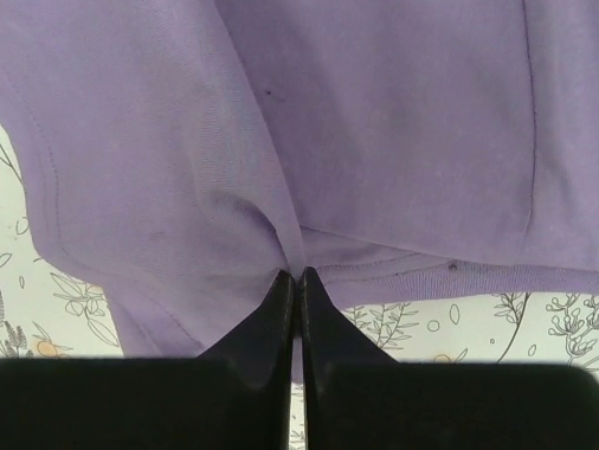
Operator: What's the range from the camera to the surface at 356,97?
(A) 27 centimetres
(B) 17 centimetres
Robot: (B)
Operator: Calculate the distance from the surface at 314,75 to the surface at 249,235.
(A) 6 centimetres
(B) 1 centimetre
(C) 3 centimetres
Robot: (A)
Operator: what depth is the surface at 382,145 at
(A) 17 centimetres
(B) 125 centimetres
(C) 34 centimetres
(D) 65 centimetres
Robot: (A)
Operator: Tell me the distance from the camera to the surface at 458,141.
(A) 10 centimetres
(B) 17 centimetres
(C) 50 centimetres
(D) 29 centimetres
Robot: (B)
